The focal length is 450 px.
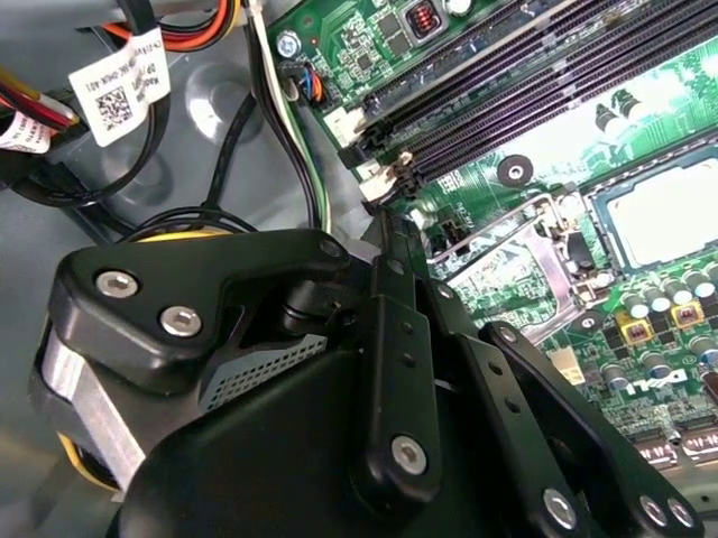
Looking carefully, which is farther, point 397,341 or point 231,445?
point 397,341

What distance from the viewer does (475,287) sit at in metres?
0.182

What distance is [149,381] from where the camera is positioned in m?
0.071

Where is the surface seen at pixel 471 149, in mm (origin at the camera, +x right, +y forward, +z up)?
(38, 147, 39)

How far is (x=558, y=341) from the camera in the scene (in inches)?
7.55

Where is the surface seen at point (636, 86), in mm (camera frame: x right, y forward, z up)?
(85, 134, 55)

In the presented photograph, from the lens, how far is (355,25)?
135 mm

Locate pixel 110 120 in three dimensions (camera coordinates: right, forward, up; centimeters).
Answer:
(-4.4, 7.7, 2.6)

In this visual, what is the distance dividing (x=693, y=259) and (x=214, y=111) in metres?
0.186

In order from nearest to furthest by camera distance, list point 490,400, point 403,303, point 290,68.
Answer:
point 490,400, point 403,303, point 290,68

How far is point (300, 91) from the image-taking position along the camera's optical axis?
0.475ft

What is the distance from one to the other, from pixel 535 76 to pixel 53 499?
0.195 meters

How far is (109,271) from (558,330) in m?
0.164

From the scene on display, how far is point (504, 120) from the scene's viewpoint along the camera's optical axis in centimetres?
14.0

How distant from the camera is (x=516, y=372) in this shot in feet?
0.366

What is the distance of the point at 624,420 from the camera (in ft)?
0.695

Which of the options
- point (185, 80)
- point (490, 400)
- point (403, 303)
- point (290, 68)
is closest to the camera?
point (490, 400)

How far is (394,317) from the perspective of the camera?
0.095 m

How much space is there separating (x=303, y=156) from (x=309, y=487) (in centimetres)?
11.9

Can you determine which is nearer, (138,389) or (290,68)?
(138,389)

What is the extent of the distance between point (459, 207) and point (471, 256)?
0.021 metres

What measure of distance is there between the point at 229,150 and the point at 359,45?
0.065 metres

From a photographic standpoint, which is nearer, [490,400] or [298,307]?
[490,400]
